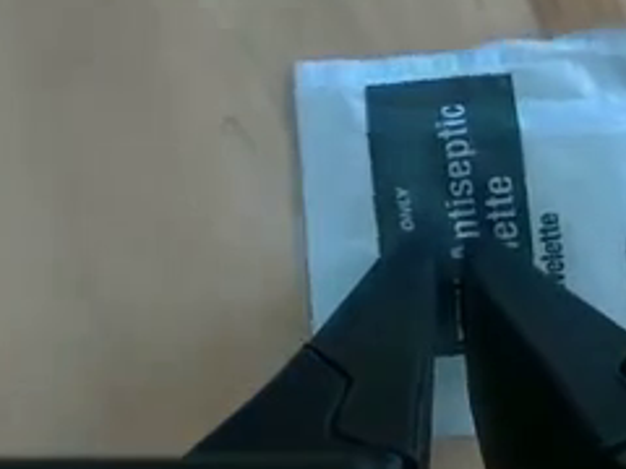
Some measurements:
Say which is nearer to the lens: pixel (126, 136) or pixel (348, 399).
Answer: pixel (348, 399)
Say which is nearer to the lens: the small flat white packet at pixel (556, 207) or pixel (358, 441).
Answer: pixel (358, 441)
For this image, determine the depth of pixel (249, 282). Use centimetres.
Answer: 11.6cm
Depth to pixel (207, 405), please. Use centimetres.
Answer: 11.6cm
Report the depth value at pixel (549, 128). Use centimetres.
Answer: 11.0cm
